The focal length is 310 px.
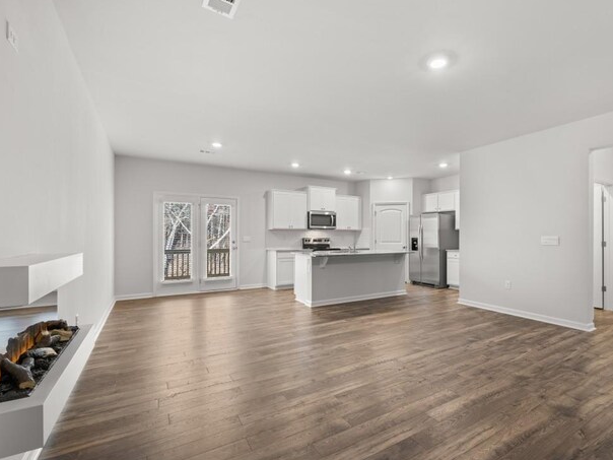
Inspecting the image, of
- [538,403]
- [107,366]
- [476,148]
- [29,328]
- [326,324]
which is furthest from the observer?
[476,148]

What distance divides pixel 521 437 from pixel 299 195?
6.01 meters

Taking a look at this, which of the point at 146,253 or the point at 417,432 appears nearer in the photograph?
the point at 417,432

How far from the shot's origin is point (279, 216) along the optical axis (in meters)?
7.08

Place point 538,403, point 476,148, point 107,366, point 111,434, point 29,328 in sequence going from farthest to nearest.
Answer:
point 476,148 > point 107,366 > point 538,403 > point 111,434 > point 29,328

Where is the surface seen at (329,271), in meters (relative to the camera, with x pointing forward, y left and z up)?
(5.42, -0.40, -0.73)

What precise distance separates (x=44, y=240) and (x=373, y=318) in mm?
3874

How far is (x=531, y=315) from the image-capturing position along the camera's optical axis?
443 cm

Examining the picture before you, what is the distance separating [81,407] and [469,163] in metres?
5.88

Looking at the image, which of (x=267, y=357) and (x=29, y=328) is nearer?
(x=29, y=328)

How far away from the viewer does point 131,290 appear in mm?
5858

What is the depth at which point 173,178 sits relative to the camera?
626 centimetres

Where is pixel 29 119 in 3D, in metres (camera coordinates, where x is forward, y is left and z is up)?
(1.58, 1.42, 0.56)

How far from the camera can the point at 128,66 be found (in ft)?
9.00

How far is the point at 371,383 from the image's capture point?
2.50 m

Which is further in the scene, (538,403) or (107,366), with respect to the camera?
(107,366)

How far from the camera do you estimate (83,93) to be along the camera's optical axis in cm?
298

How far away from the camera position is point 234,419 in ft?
6.54

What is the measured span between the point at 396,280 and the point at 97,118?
5.50 meters

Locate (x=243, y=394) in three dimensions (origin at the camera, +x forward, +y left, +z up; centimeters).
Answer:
(232, 48, -125)

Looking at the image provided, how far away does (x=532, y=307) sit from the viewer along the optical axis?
4432mm

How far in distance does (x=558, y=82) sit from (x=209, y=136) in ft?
13.8

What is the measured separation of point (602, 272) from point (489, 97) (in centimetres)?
389
